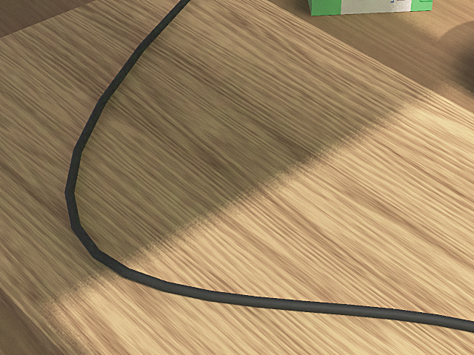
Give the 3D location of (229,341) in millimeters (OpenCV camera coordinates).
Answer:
(-3, 63, 404)

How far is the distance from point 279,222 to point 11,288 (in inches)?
4.63

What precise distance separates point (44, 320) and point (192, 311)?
2.30 inches

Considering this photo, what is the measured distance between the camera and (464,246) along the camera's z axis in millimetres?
444

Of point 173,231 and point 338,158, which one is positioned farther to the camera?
point 338,158

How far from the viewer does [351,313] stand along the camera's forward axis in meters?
0.41

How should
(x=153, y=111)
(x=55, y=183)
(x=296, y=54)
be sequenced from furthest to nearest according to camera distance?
(x=296, y=54) > (x=153, y=111) > (x=55, y=183)

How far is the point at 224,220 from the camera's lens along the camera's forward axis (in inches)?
18.10

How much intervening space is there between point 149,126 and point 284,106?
0.226 feet

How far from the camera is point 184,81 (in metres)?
0.55

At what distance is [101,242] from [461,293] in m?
0.15

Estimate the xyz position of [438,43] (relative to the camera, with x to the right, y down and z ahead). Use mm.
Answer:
(114, -76, 590)

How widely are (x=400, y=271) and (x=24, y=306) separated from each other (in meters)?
0.15

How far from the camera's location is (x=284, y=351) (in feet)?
1.31

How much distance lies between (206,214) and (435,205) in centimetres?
10.2

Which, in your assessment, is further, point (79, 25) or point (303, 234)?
point (79, 25)

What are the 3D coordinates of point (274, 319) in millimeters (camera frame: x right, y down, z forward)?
(15, 56, 413)

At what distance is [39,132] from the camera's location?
20.22 inches

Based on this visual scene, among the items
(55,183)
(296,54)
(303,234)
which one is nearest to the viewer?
(303,234)

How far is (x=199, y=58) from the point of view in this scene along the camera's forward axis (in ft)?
1.85

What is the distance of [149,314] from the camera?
0.42 meters

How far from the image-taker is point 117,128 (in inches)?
20.30

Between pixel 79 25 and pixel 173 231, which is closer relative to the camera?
pixel 173 231
